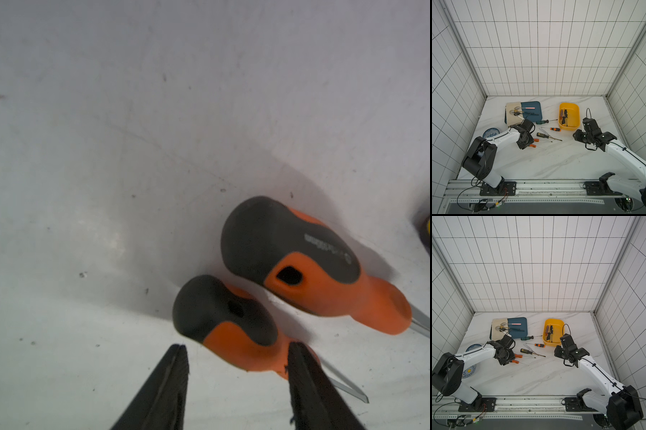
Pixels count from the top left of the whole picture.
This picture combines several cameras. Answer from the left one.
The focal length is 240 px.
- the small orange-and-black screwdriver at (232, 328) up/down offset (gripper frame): Up 17 millimetres
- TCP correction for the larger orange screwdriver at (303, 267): Right 22 millimetres, up 41 millimetres
